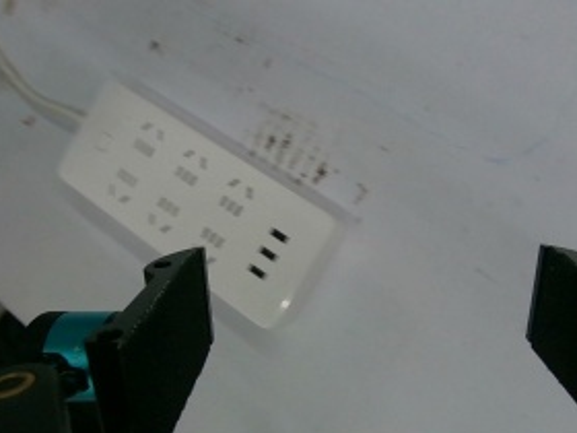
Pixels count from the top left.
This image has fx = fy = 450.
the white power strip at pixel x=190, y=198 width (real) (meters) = 0.08
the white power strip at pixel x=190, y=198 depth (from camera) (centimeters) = 31
